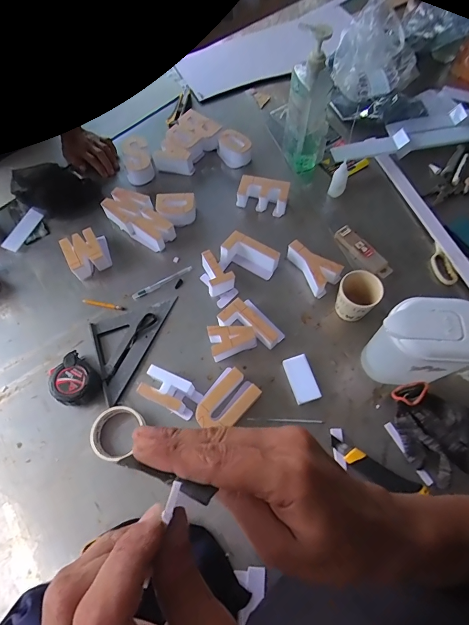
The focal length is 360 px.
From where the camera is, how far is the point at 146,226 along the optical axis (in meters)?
0.769

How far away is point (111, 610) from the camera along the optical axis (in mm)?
130

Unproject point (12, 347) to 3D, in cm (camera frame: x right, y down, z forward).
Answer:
(-44.4, 6.9, 72.2)

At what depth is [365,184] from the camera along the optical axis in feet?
2.889

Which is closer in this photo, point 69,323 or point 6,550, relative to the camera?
point 6,550

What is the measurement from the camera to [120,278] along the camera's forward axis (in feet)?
2.588

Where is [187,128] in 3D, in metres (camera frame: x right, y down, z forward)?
(-0.119, -0.471, 0.922)

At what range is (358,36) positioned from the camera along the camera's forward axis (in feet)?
3.323

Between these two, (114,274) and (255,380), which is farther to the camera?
(114,274)

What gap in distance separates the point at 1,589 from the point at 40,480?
15.4 centimetres

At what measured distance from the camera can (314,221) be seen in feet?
2.741

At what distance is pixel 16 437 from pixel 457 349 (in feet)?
2.427

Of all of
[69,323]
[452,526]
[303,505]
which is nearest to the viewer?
[303,505]

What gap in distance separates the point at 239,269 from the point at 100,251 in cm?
29.7

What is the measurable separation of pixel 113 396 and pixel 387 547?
544mm

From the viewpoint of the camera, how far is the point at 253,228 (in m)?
0.880

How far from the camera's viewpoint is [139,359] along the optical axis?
696 millimetres

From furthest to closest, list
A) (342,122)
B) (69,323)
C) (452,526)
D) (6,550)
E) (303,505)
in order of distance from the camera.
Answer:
(342,122) → (69,323) → (6,550) → (452,526) → (303,505)

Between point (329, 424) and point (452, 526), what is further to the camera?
point (329, 424)

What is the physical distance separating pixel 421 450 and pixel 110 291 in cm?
66.1

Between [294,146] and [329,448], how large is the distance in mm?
675

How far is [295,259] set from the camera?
2.477 ft

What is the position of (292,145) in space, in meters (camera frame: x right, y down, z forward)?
(0.139, -0.403, 0.871)
